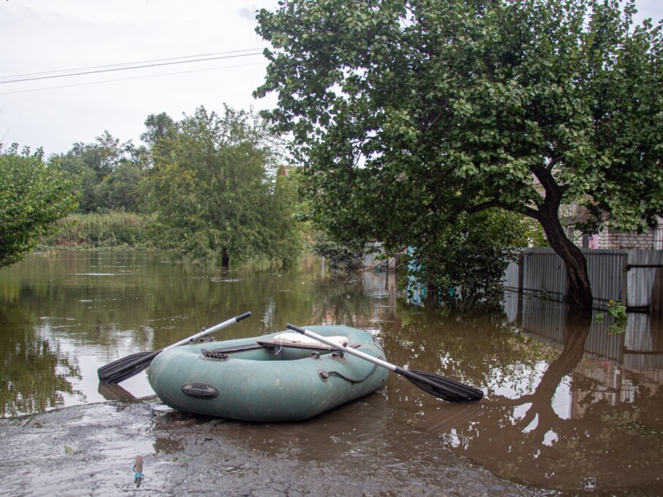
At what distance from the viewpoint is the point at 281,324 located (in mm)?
13450

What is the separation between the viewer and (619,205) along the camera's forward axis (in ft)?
38.6

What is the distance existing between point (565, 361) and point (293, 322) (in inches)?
235

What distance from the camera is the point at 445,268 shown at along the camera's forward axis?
1761cm

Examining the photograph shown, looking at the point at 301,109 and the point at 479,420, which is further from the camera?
the point at 301,109

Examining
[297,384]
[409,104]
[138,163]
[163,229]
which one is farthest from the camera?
[138,163]

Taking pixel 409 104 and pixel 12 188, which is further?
pixel 12 188

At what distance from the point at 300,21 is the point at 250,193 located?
777 inches

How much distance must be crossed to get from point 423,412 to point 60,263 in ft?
112

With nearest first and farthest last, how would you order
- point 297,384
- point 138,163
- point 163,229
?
point 297,384, point 163,229, point 138,163

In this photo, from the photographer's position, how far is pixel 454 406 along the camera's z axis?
23.8ft

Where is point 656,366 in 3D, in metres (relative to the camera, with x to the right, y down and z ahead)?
(4.53, 1.65, 9.38)

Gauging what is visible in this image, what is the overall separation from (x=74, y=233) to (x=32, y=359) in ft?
175

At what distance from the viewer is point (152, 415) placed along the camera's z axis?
6789mm

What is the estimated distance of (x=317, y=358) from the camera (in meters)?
7.01

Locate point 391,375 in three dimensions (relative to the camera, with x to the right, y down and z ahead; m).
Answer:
(0.80, 1.71, 8.85)

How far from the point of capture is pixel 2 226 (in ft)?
52.8

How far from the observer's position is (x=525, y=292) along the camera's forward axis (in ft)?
64.0

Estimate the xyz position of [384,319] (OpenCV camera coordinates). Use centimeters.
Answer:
(115, 155, 1452)

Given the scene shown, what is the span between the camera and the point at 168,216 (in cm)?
3228

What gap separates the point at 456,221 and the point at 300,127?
14.3 ft

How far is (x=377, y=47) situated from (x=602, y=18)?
14.5 ft

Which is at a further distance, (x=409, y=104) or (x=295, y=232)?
(x=295, y=232)
